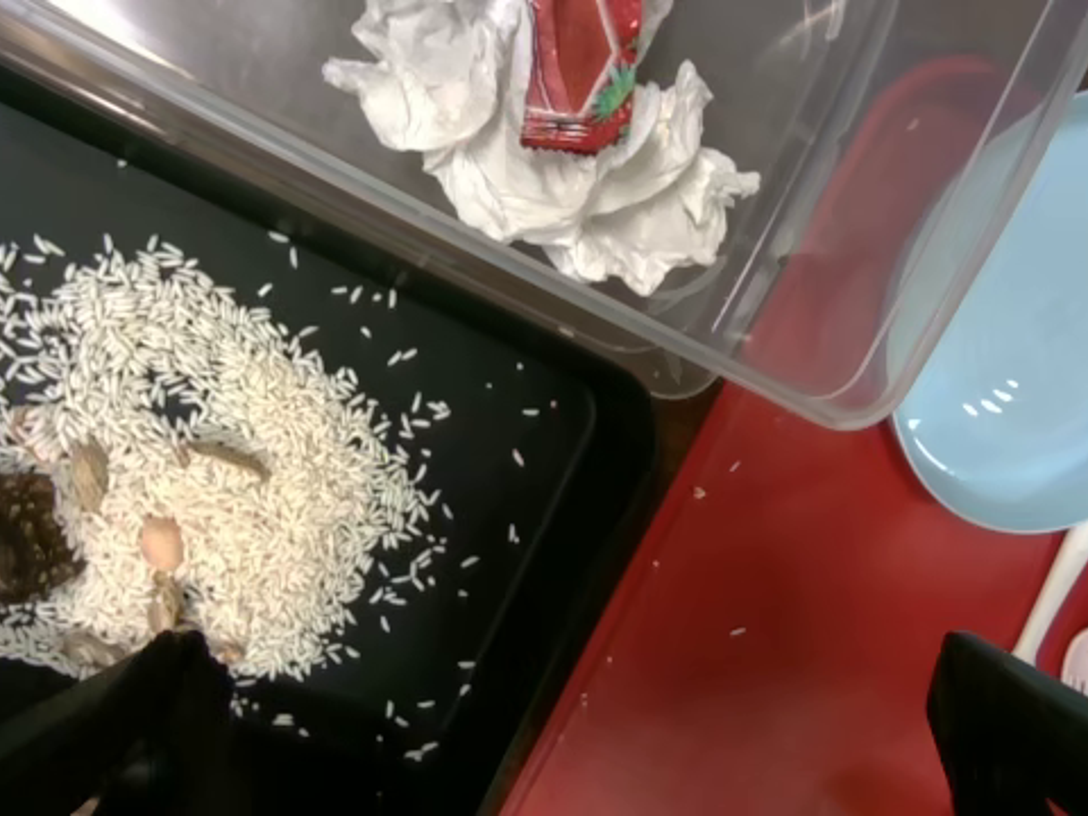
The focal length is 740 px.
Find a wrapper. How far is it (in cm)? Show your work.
Pixel: (583, 66)
Opposite edges: (531, 72), (633, 79)
Apparent size = sqrt((633 - 531)^2 + (79 - 72)^2) = 102 px
Physical size ≈ 2.9 cm
Distance = focal length * physical size / apparent size = 740 * 2.9 / 102 = 21.0 cm
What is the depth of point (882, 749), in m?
0.349
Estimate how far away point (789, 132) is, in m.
0.276
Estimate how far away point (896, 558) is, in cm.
33.0
